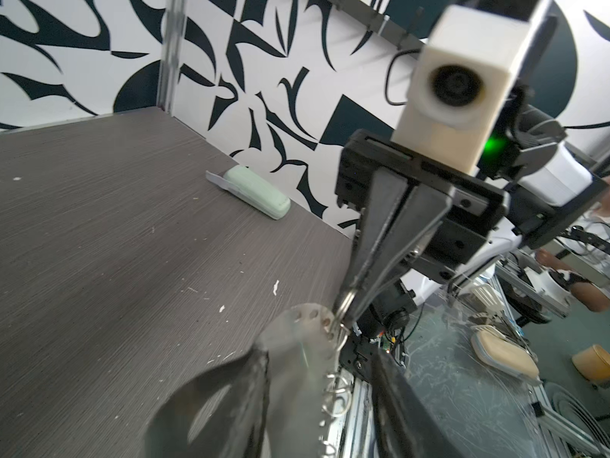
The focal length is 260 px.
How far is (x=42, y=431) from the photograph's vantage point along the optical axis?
11.09 inches

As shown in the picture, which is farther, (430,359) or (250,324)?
(430,359)

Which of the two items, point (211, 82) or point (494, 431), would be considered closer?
point (494, 431)

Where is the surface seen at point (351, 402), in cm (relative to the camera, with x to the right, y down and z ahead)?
(7.9, 26.7, 43.0)

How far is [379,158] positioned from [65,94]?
29.12 inches

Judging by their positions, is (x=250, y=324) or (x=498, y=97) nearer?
(x=498, y=97)

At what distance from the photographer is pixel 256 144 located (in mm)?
784

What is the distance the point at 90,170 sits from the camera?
516mm

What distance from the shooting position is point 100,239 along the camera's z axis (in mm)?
436

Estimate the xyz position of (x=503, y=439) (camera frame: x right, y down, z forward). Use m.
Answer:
(0.394, 0.390, 0.501)

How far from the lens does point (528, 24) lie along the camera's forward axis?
7.6 centimetres

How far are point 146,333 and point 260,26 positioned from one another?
2.186 feet

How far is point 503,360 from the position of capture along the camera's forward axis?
23.82 inches

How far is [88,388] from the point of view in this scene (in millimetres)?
315

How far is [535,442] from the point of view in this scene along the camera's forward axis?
52.9cm

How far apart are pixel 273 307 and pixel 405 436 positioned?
442mm

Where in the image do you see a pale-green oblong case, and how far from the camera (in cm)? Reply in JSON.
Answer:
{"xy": [256, 195], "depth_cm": 62.9}

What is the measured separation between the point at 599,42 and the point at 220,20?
818 mm
